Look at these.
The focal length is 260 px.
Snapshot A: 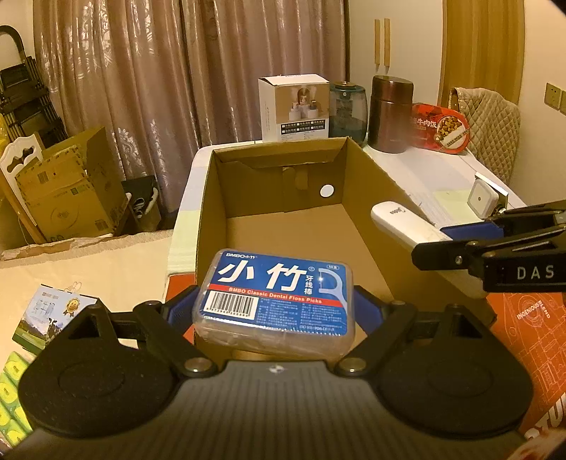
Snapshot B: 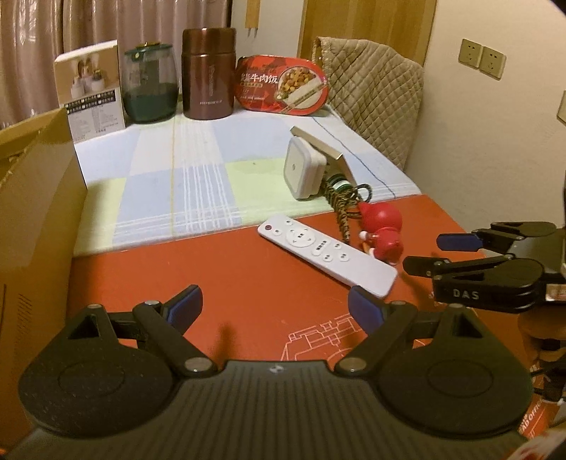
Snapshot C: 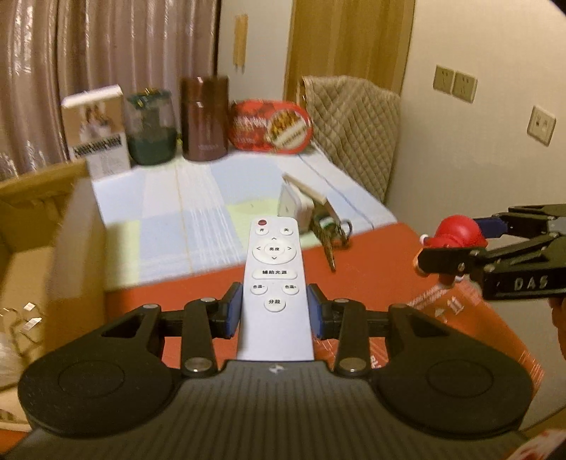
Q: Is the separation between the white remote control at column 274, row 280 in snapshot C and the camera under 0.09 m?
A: no
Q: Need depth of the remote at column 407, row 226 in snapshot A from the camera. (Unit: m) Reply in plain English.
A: 0.178 m or so.
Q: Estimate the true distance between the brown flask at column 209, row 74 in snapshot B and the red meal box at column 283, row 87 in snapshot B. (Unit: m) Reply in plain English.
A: About 0.164 m apart.
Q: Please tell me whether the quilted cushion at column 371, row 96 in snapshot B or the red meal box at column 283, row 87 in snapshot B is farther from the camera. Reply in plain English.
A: the quilted cushion
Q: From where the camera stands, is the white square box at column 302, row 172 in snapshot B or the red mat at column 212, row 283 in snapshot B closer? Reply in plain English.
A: That would be the red mat.
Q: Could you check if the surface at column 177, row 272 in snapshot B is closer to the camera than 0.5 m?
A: yes
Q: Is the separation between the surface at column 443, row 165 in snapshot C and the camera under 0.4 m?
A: no
